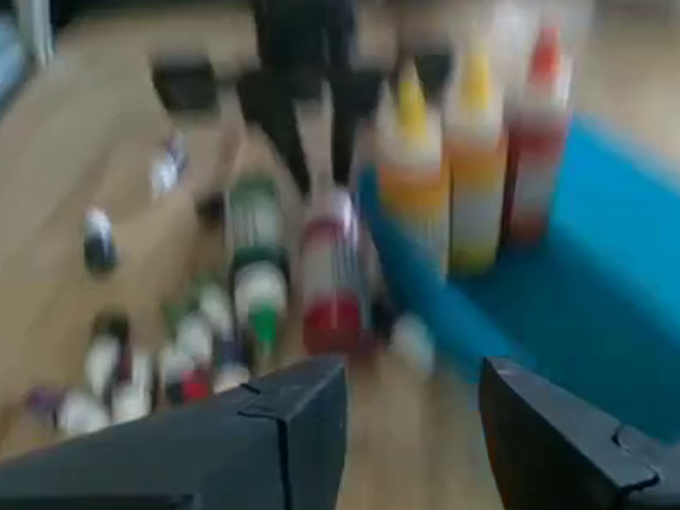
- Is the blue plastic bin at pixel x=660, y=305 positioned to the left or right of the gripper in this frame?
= right
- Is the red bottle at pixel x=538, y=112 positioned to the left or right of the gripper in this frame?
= right
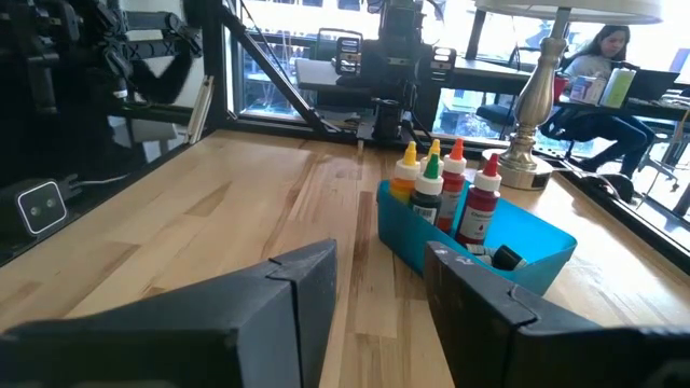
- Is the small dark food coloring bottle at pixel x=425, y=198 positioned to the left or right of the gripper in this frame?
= right
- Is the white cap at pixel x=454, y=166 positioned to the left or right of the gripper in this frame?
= right
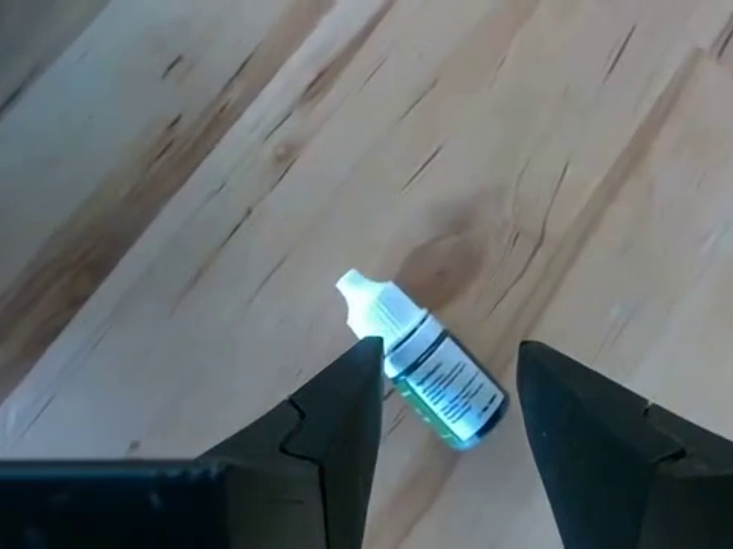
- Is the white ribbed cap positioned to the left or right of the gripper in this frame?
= left
